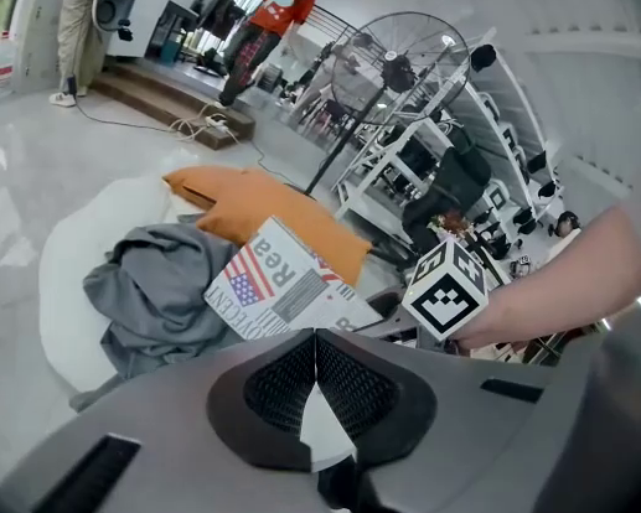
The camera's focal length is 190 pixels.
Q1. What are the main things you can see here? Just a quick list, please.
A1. Grey cloth, orange cushions, printed cushion, marker cube, large fan, people, gripper

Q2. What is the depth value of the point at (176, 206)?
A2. 43.3 centimeters

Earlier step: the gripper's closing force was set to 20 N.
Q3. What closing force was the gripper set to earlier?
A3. The gripper's closing force was set to 20 N.

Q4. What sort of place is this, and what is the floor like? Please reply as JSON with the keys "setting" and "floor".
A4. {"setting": "large bright indoor space", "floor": "smooth, shiny, light grey"}

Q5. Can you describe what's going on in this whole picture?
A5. A gripper with dark jaws points toward a white rounded seat holding a crumpled grey cloth, orange cushions and a printed cushion with a flag design. An arm reaches in from the right beside a cube with black-and-white square markers. Behind them are a large round fan, white metal framework and people standing in a bright indoor space.

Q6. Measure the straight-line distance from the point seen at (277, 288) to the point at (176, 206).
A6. 40.4 centimeters

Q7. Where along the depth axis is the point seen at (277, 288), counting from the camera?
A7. 30.0 centimeters

